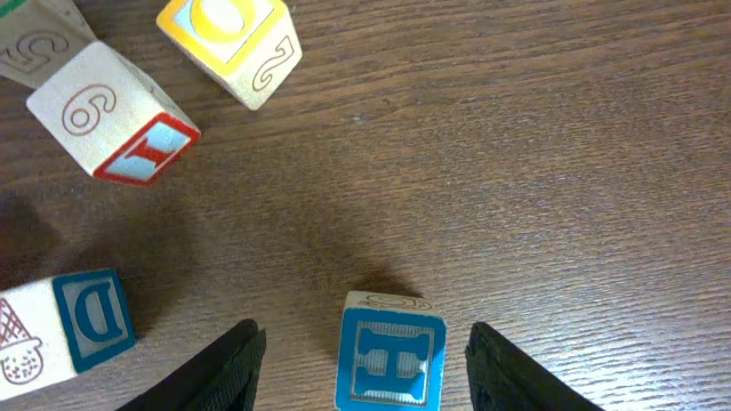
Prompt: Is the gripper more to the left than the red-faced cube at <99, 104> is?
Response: Nope.

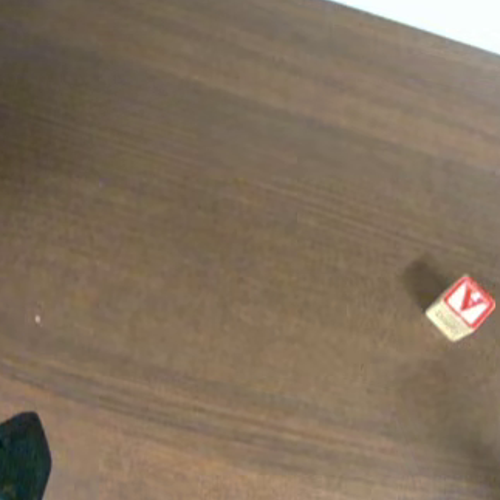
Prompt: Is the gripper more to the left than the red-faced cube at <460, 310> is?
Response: Yep.

